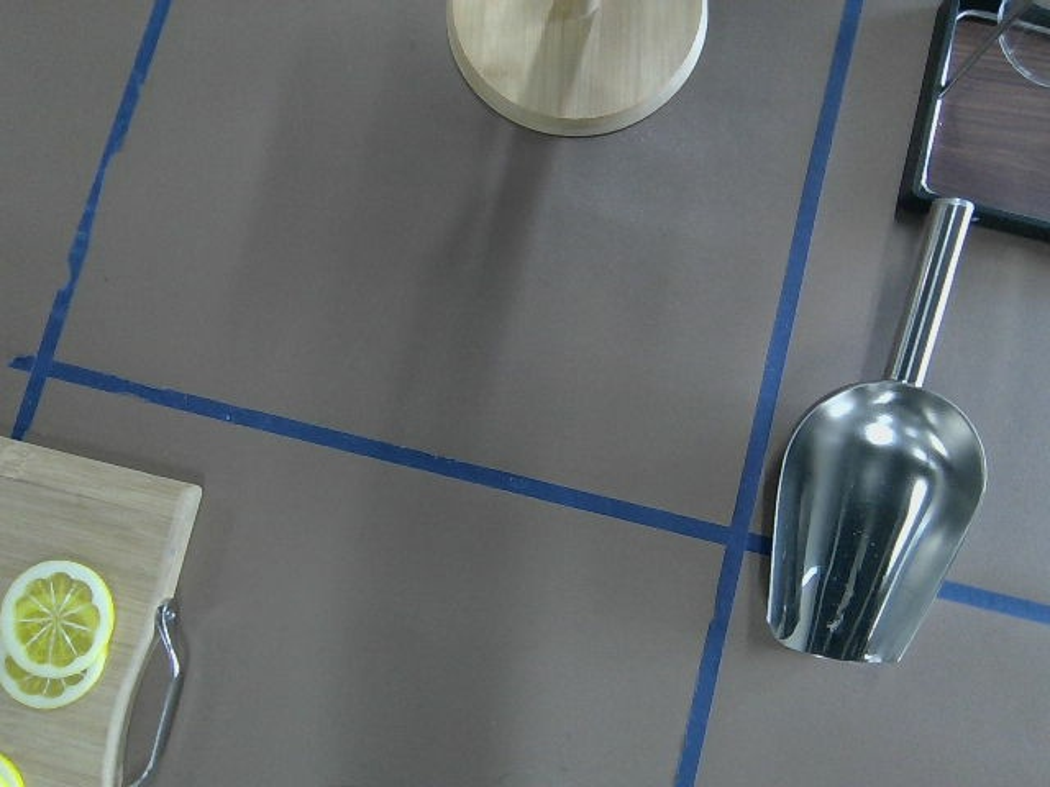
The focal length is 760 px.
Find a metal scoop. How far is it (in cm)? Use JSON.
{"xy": [880, 491], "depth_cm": 37.4}
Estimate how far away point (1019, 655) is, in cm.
39.6
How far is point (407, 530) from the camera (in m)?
0.41
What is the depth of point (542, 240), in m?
0.43
